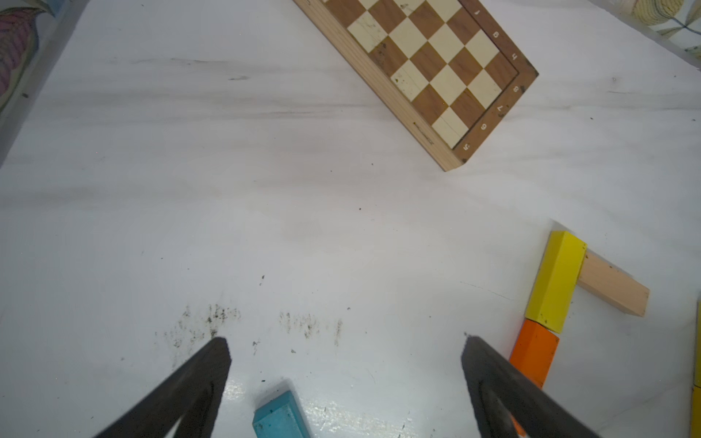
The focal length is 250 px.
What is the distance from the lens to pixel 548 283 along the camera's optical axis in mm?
234

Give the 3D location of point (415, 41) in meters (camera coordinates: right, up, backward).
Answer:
(0.059, 0.138, -0.211)

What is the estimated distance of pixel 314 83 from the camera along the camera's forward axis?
0.728 ft

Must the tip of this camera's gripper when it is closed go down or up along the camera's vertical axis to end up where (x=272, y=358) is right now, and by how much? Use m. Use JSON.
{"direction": "down", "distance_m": 0.058}

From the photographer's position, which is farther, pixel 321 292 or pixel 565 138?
pixel 565 138

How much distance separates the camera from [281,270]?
8.02 inches

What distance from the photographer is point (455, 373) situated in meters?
0.224

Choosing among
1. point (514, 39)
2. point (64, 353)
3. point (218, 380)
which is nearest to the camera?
point (218, 380)

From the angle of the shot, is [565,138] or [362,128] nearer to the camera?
[362,128]

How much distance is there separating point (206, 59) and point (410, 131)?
0.186m

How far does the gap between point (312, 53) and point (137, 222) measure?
19.5cm

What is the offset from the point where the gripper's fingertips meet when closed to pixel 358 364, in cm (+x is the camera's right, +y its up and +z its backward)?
(0.9, -6.9, -11.4)

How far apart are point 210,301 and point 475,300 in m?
0.233

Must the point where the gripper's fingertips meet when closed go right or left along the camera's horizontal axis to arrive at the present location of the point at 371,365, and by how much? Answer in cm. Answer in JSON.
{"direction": "right", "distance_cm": 2.0}

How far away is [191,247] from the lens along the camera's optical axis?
19.3 centimetres

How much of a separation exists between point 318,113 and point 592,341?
0.350 metres

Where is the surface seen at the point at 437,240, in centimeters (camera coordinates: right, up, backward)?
(8.5, -2.4, -23.2)

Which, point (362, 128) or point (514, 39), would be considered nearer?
point (362, 128)

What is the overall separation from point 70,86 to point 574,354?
498 millimetres

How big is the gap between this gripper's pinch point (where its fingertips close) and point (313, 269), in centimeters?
11.7

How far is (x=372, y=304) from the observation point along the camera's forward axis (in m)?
0.215

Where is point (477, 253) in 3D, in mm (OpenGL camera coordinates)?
(126, -36, -238)

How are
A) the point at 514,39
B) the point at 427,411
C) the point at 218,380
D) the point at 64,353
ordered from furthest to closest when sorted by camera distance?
the point at 514,39
the point at 427,411
the point at 64,353
the point at 218,380

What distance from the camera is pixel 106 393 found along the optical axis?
0.175 metres

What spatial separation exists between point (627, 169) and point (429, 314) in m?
0.288

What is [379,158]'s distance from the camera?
228 millimetres

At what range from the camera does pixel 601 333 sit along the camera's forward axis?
0.257 m
